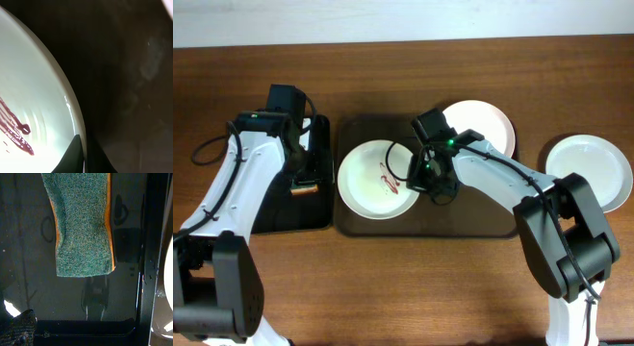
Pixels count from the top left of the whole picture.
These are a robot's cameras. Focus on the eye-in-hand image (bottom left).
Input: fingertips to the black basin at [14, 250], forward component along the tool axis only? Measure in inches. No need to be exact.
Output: Around 3in to go.
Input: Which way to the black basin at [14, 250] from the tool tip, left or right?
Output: left
